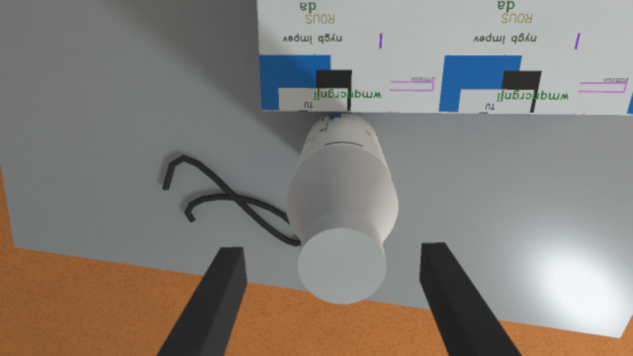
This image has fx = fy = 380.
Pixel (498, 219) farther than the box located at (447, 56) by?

Around 2.7in

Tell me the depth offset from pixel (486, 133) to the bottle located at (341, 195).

Around -4.8in

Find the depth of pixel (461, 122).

Around 10.5in

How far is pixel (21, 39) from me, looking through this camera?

Around 10.4in

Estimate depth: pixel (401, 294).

Around 12.5in

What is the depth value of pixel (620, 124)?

Around 10.2in

